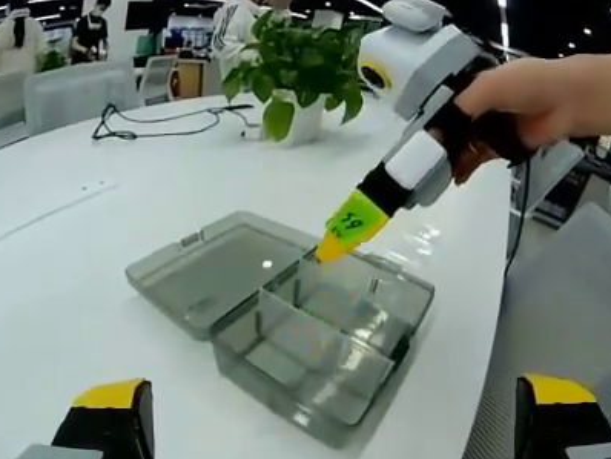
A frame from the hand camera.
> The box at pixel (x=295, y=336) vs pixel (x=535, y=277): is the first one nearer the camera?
Yes.
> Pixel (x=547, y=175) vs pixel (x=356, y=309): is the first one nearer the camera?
No.
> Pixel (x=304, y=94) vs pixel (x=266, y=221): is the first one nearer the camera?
No.
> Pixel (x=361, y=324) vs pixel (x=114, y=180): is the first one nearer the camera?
Yes.
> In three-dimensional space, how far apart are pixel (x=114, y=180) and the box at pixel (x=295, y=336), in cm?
Around 43.0 centimeters, point to point.
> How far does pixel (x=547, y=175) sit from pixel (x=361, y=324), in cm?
136.5 centimeters or so.
